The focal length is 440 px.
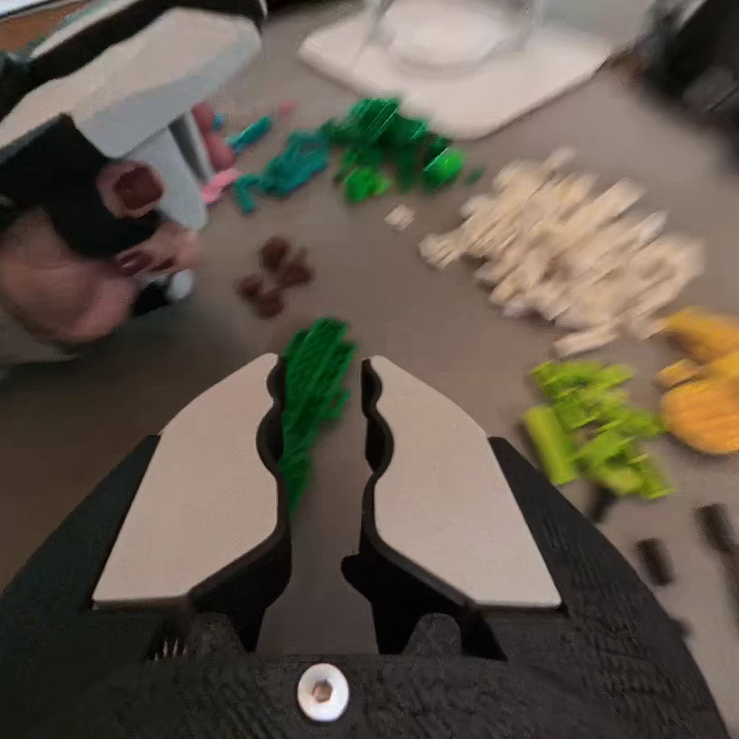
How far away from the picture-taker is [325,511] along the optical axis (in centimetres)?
18.1

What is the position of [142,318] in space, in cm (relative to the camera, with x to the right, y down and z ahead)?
(-13.3, -2.8, 24.2)

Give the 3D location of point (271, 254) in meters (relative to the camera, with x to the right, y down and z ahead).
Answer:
(-0.061, -0.066, 0.255)

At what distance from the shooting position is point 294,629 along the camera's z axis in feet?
0.52

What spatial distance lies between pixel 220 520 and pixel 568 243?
241 mm

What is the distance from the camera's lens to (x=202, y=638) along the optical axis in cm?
5.4

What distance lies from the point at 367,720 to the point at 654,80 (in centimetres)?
44.1

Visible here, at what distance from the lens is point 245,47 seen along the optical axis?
12.1cm

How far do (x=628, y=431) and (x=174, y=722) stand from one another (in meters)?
0.20

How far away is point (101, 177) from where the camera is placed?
13.4cm

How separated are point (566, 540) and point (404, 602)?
0.03 metres

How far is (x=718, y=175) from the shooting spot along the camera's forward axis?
0.30m

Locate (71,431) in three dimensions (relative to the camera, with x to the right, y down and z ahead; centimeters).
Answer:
(-15.1, 3.2, 20.2)

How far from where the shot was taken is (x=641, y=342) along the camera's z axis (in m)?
0.23

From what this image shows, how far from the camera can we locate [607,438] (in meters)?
0.19

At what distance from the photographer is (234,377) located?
11.1 cm
